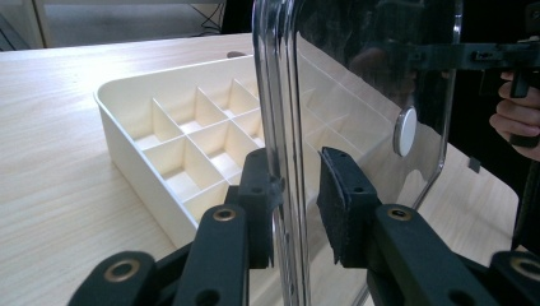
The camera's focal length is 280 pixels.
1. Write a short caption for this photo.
Gripper with clear lid beside divided box
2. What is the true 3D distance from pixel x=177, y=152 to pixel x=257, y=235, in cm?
21.9
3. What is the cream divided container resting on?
A pale wood-grain tabletop
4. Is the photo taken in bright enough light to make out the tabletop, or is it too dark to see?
It is bright enough to see the tabletop clearly.
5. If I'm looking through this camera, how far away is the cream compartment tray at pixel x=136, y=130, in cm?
30.1
